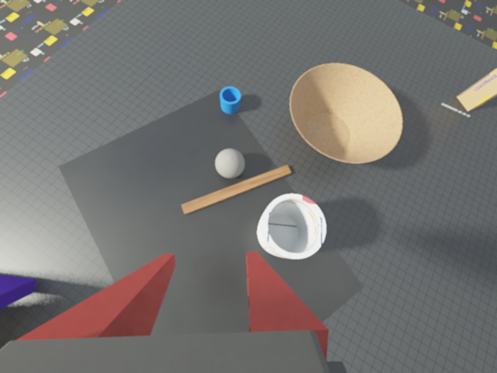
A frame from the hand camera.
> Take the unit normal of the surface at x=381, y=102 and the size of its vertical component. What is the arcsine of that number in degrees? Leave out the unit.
34
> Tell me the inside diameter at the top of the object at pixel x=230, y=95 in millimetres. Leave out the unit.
25
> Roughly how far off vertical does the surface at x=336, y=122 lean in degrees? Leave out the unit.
90
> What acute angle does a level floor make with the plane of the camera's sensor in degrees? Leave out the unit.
18
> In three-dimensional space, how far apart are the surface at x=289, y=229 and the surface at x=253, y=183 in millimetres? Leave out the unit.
79
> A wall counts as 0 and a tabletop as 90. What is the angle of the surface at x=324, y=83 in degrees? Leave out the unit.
34
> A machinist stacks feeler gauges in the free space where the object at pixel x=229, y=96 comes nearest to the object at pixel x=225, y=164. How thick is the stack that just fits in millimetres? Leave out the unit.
72
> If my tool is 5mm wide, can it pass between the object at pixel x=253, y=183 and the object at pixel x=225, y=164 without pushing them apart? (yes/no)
yes
